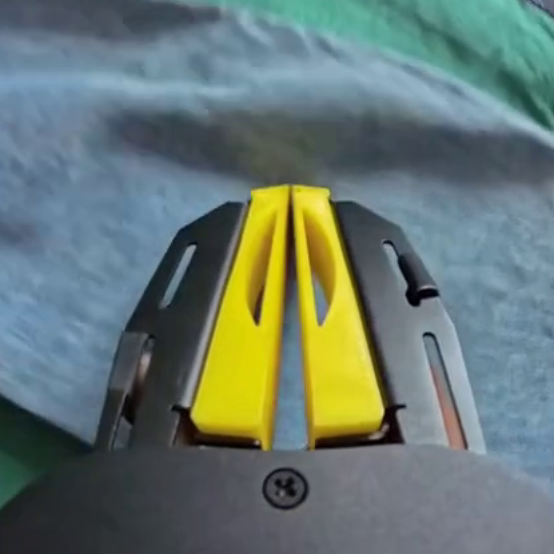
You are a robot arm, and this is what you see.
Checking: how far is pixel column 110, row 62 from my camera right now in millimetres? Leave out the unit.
203
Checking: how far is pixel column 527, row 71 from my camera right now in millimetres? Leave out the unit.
278
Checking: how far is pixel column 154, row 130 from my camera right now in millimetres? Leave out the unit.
196
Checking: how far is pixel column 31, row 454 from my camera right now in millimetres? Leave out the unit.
157
